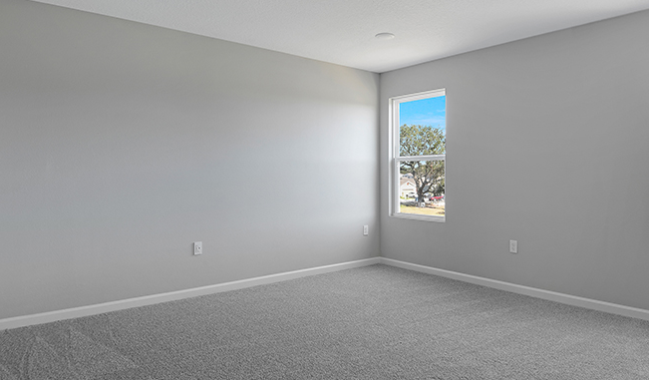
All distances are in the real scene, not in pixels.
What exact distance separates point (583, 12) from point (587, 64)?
47 centimetres

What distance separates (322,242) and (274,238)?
639 millimetres

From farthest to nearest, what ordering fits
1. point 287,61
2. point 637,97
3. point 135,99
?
point 287,61, point 135,99, point 637,97

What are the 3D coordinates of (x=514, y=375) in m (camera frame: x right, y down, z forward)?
(1.09, 1.06, 2.60)

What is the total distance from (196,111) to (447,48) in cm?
260

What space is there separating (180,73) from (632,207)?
4084 mm

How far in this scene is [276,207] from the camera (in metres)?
5.04

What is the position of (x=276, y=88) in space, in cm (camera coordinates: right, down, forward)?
(-51, -111, 501)

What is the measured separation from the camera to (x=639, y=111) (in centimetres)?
342

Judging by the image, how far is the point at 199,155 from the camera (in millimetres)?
4514

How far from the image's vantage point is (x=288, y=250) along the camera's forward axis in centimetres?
513

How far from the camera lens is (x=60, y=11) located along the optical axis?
377cm

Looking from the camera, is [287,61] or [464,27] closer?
[464,27]

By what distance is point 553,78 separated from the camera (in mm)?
4001

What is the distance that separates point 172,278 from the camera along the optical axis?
439 cm

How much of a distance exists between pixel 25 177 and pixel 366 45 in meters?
3.15

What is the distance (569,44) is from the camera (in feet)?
12.7

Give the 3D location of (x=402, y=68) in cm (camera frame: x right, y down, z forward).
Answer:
(97, -151, 559)

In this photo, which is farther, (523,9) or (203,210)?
(203,210)

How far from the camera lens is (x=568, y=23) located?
12.3ft

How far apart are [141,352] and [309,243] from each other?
2.43 m

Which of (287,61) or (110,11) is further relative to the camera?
(287,61)

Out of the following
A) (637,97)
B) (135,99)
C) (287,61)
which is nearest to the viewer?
(637,97)
